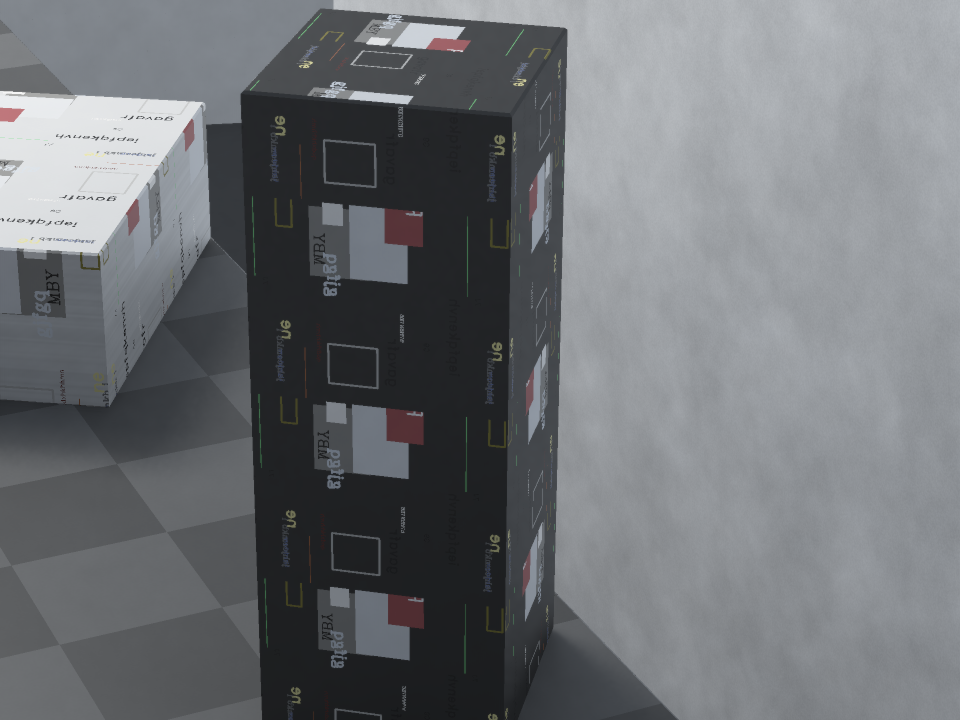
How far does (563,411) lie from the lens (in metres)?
1.273

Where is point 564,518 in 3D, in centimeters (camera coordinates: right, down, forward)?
(4.3, 8.1, 129.6)

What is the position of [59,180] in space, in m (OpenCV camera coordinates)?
(-0.161, -0.069, 0.973)

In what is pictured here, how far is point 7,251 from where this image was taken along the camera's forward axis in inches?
35.96

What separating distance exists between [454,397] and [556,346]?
0.070 meters

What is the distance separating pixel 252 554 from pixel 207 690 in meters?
0.082

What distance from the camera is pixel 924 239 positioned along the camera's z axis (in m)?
0.952

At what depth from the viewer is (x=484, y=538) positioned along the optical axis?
70.5 centimetres

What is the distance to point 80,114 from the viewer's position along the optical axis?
40.89 inches

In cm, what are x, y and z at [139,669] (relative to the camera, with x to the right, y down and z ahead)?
(-10.4, 9.4, 77.7)

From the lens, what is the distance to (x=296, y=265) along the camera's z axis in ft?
2.239

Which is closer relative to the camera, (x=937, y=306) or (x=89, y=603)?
(x=89, y=603)

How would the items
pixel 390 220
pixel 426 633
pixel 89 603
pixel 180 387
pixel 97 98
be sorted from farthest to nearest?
pixel 97 98
pixel 180 387
pixel 89 603
pixel 426 633
pixel 390 220

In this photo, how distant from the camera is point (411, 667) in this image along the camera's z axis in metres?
0.729

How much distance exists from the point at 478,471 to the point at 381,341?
45 millimetres

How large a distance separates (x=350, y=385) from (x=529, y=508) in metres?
0.073

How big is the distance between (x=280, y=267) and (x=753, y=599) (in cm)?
49.4

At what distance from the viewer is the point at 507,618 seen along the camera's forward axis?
2.357 ft

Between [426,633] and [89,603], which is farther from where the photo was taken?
[89,603]

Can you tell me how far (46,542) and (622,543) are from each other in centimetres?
44.7

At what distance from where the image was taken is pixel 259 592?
730mm

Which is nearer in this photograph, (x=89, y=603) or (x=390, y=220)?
(x=390, y=220)

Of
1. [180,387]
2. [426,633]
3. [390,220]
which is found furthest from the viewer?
[180,387]
